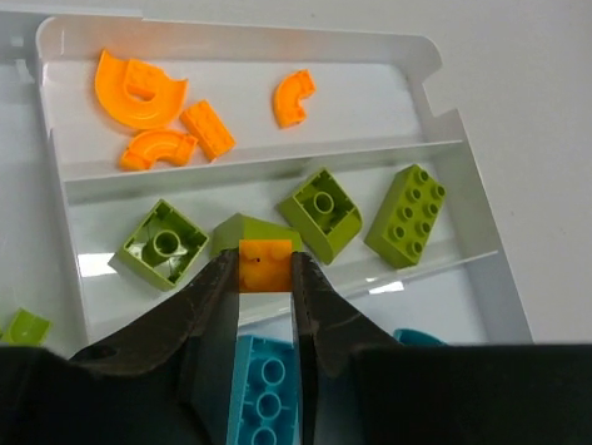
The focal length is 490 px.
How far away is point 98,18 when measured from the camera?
0.231 metres

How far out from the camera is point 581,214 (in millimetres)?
443

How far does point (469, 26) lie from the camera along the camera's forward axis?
434mm

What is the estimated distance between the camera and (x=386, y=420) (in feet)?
0.106

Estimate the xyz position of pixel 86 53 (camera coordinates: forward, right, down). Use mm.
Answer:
(255, -111, -90)

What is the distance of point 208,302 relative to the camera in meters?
0.100

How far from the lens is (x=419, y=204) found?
32.4cm

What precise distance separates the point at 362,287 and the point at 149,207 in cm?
13.5

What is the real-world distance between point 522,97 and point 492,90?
0.040 m

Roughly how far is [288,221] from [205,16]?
14.2cm

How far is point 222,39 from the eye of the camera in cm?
27.9

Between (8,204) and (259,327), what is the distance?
0.460ft

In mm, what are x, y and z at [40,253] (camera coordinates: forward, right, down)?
(230, -121, 15)

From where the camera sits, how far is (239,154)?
11.47 inches

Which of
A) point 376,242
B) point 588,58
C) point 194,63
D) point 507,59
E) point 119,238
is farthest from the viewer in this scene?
point 588,58

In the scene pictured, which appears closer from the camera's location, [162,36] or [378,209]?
[162,36]

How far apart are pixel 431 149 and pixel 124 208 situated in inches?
8.11

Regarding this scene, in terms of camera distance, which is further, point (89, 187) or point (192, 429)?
point (89, 187)

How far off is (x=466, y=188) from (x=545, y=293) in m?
0.123

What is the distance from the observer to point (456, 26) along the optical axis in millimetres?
425

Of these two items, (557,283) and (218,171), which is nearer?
(218,171)

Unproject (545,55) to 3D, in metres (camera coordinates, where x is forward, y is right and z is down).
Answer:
(0.480, 0.248, -0.166)

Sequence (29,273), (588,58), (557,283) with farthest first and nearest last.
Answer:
1. (588,58)
2. (557,283)
3. (29,273)
